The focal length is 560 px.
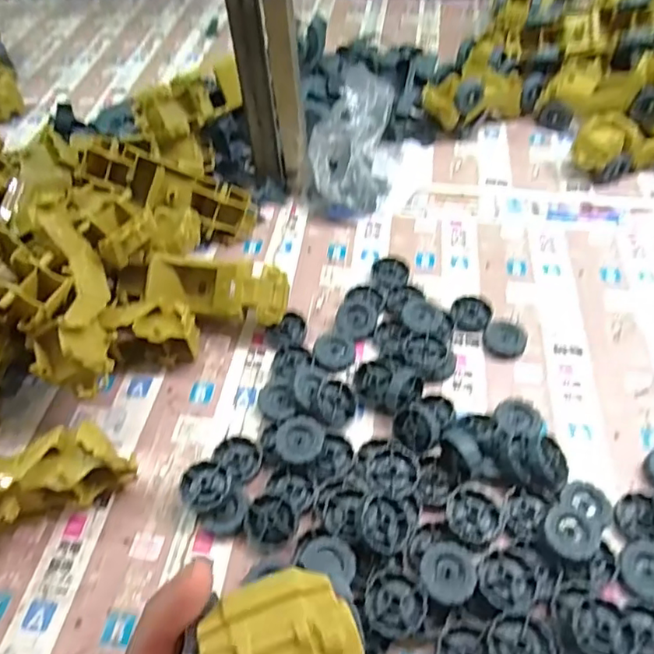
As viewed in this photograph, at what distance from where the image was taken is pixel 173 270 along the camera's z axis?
522 millimetres

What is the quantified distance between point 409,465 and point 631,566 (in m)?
0.165

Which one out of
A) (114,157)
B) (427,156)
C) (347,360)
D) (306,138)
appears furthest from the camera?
(427,156)

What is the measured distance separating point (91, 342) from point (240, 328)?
140mm

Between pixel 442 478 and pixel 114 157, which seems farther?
pixel 114 157

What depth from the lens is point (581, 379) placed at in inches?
19.72

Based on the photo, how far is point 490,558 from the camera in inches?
15.17

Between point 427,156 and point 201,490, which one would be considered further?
point 427,156

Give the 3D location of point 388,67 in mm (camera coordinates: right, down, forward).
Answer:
(81, -340, 732)

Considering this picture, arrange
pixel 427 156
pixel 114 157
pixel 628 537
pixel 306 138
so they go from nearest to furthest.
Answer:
pixel 628 537 < pixel 114 157 < pixel 306 138 < pixel 427 156

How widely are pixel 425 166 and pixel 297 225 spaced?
19.0cm

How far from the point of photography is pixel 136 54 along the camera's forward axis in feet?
3.130

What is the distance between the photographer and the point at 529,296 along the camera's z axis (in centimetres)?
56.3

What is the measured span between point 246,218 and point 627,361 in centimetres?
40.4

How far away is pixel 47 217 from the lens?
0.460m

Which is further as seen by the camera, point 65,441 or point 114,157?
point 114,157

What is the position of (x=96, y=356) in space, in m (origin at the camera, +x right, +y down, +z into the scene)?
(-0.183, 0.023, 0.442)

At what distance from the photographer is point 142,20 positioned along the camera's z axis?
3.418 feet

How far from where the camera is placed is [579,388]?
19.52 inches

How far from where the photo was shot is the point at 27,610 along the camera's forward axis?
0.394 meters

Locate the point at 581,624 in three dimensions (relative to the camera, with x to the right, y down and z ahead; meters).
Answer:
(0.165, 0.192, 0.361)

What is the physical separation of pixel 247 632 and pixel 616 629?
28.5cm

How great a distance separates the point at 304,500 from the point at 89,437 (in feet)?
0.548
